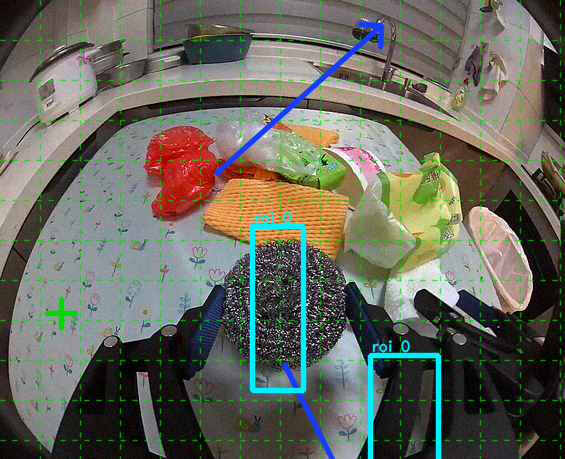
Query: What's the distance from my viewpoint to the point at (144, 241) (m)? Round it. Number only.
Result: 0.20
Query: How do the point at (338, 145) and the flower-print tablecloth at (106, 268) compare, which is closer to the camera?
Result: flower-print tablecloth at (106, 268)
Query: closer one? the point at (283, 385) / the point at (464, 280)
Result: point at (283, 385)
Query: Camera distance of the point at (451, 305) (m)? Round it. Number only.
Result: 0.14
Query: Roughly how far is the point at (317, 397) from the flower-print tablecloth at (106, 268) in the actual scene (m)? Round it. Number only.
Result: 0.23
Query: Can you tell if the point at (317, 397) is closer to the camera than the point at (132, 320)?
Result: yep
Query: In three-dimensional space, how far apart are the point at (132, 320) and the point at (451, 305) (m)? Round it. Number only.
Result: 0.28
